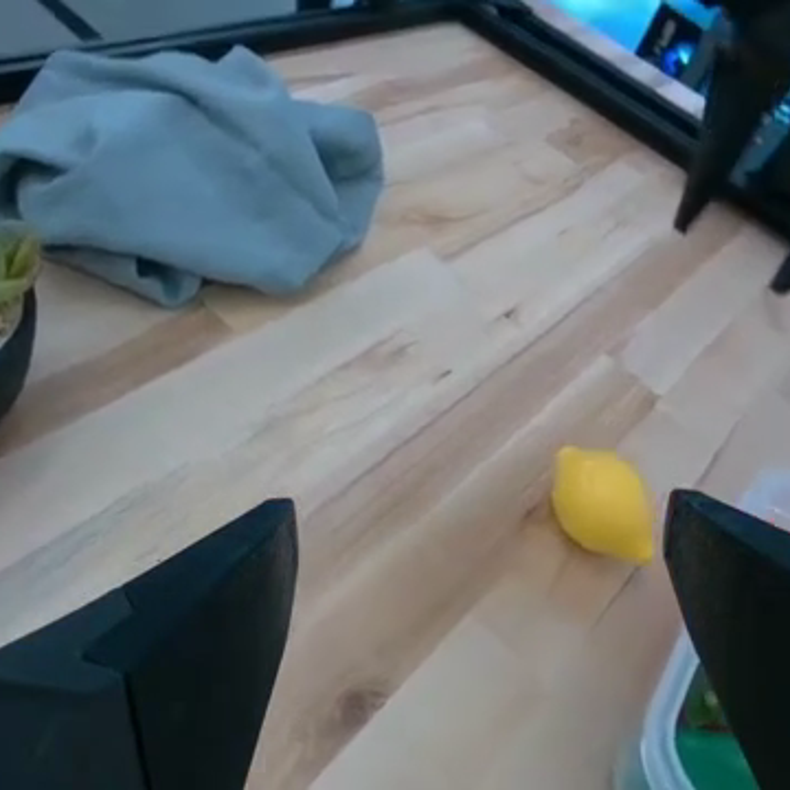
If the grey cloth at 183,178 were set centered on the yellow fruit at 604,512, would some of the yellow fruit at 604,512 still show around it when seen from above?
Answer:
no
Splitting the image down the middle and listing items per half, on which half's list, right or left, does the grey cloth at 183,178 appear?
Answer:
left
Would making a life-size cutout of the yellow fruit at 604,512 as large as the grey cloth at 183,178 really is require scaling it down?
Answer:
no
